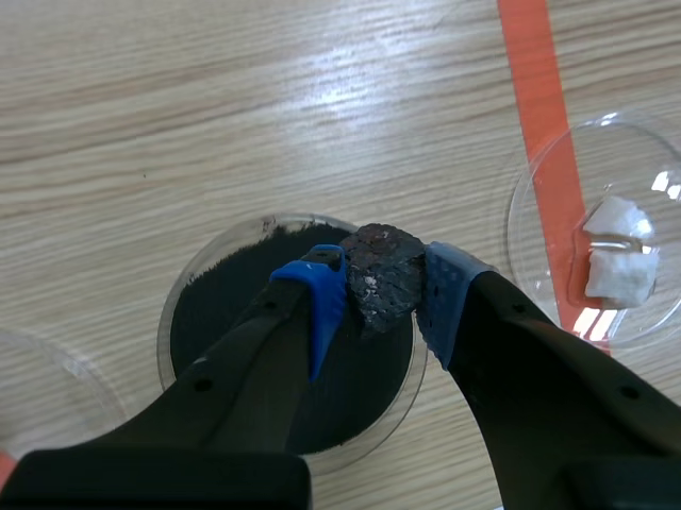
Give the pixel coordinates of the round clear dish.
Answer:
[166, 342]

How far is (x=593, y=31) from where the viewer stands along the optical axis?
0.169 metres

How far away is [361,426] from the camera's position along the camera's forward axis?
159 millimetres

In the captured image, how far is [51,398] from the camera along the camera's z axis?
14.2 centimetres

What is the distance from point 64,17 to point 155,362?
4.76 inches

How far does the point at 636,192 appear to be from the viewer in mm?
175

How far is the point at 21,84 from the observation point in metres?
0.137

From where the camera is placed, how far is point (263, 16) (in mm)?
149

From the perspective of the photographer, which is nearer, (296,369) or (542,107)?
(296,369)

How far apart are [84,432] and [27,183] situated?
0.288 ft

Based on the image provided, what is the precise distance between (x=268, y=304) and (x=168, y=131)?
8.2cm

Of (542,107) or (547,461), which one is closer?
(547,461)

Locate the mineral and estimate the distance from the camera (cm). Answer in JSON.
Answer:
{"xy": [383, 271], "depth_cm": 13.3}

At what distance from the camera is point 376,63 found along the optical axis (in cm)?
15.6

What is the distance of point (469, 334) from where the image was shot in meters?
0.112

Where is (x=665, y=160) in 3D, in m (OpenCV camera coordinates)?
(0.137, -0.043, 0.177)

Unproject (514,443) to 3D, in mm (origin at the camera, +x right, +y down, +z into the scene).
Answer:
(38, 40, 92)

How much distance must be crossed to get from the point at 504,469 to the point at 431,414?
6.9cm
